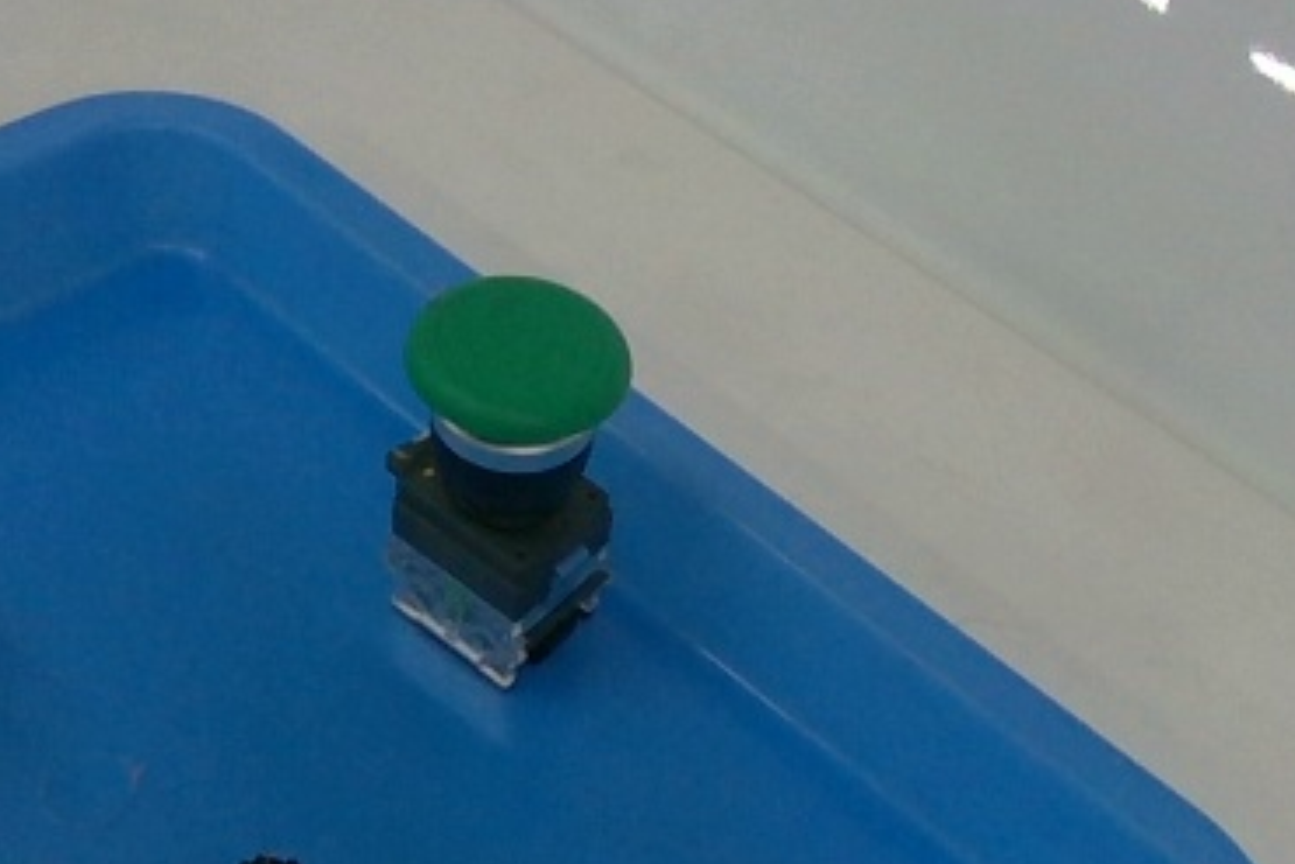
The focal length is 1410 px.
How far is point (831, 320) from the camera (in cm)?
38.8
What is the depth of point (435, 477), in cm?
26.0
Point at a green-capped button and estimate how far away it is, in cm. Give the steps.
Location: (519, 358)
Opposite edges: (407, 362), (628, 362)
Size in pixels = 628 - 407 = 221 px
True size ≈ 3.6 cm
Distance from the camera = focal length × true size / size in pixels = 1410 × 3.6 / 221 = 23.0 cm
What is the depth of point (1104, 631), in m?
0.34
